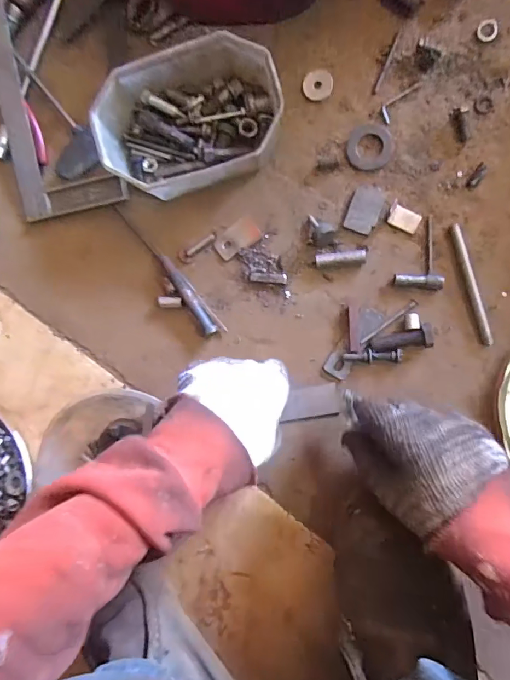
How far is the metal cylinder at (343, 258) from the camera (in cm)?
45.4
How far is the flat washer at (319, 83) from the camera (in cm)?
45.5
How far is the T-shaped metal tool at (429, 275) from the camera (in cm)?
44.2
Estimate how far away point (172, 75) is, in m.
0.415
